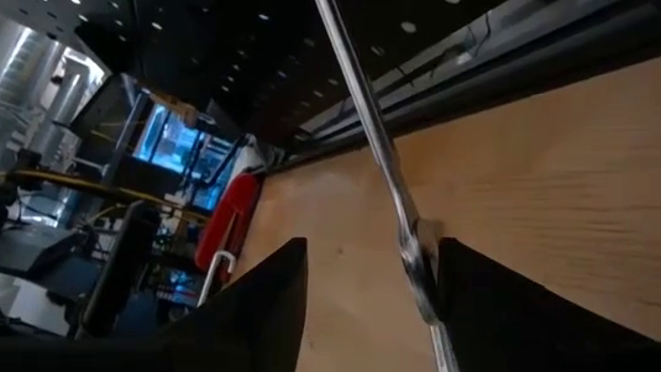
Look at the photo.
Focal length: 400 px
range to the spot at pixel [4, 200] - 43.3 inches
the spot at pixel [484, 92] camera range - 8.0 inches
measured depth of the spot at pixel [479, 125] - 8.4 inches
